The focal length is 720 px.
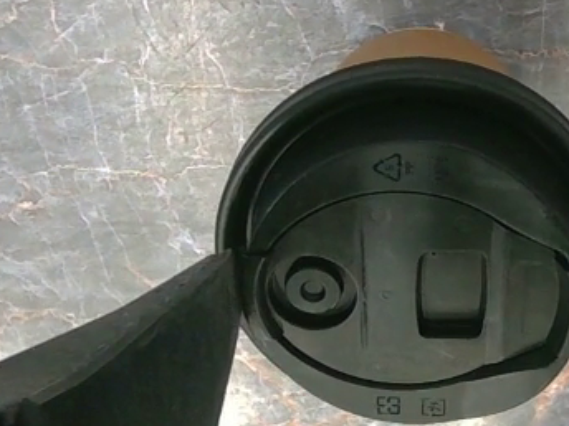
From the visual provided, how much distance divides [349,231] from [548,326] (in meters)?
0.046

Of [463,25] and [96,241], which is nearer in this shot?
[463,25]

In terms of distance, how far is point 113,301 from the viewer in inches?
11.64

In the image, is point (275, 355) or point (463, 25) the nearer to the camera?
point (275, 355)

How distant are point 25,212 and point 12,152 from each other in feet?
0.077

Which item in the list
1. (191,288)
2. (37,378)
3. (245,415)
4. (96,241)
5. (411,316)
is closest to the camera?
(37,378)

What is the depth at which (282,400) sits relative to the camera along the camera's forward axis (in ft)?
1.005

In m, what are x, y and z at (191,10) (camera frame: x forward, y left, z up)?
(0.233, 0.028, 0.064)

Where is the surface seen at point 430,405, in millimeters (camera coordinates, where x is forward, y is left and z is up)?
(157, -33, -43)

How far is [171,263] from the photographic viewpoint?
282mm

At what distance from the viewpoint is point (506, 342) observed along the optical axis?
145 millimetres

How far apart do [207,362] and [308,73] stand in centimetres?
12.9

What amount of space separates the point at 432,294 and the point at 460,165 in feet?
0.097

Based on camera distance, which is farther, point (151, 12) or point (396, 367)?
point (151, 12)

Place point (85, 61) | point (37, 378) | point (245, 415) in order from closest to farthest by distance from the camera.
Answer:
1. point (37, 378)
2. point (85, 61)
3. point (245, 415)

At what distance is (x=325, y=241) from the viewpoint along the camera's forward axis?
14.4 centimetres

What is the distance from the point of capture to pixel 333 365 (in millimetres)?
159

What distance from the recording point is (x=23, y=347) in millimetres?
315

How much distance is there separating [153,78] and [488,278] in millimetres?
148

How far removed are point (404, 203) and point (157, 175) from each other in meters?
0.145

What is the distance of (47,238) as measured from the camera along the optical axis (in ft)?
0.939

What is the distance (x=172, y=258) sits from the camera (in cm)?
28.1

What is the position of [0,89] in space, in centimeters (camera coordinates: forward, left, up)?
(26.0, 9.2, 4.1)
